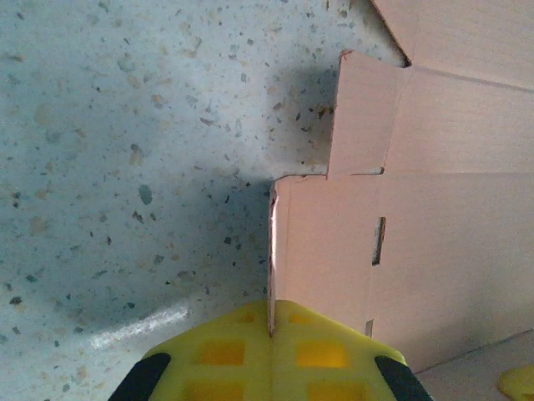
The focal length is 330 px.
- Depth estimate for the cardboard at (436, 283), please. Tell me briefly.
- The cardboard at (436, 283) sits about 154 mm away.
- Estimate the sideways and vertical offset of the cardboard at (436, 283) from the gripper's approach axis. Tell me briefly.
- You'd move 79 mm to the right and 33 mm down.
